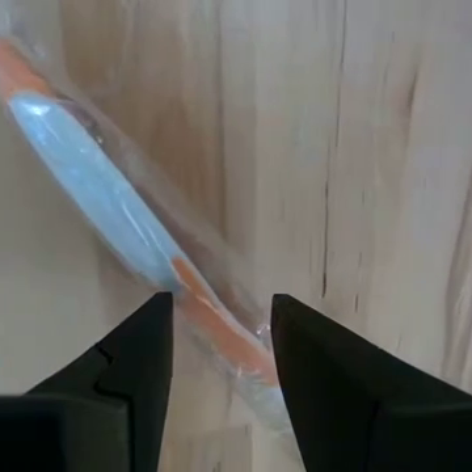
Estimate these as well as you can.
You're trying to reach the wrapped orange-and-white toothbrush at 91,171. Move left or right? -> The wrapped orange-and-white toothbrush at 91,171? left.
